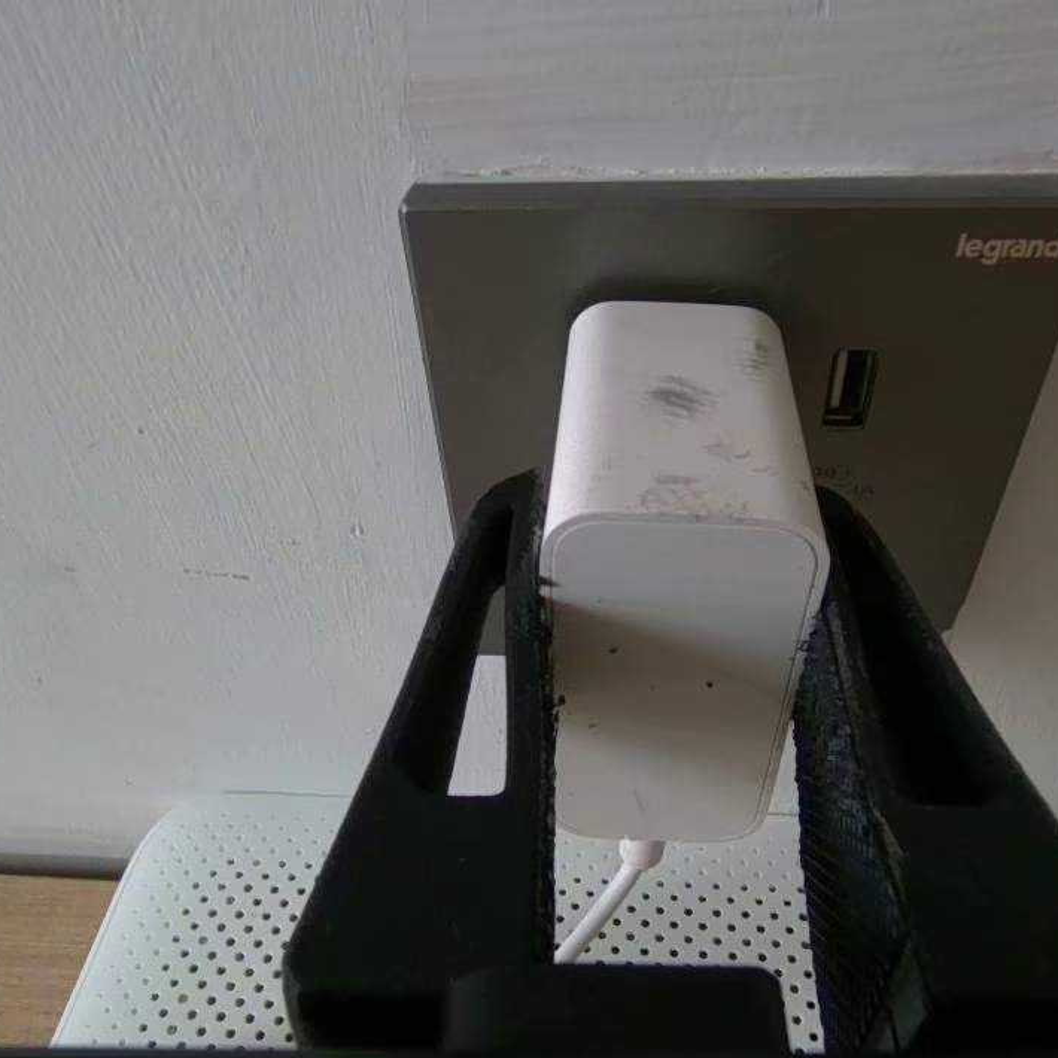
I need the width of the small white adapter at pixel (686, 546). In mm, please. It measures about 30 mm.
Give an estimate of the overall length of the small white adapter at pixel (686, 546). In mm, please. It's 73 mm long.
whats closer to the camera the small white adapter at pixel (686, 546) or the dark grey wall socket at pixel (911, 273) The small white adapter is closer to the camera.
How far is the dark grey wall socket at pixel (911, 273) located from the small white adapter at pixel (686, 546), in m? Best guess: 0.053 m.
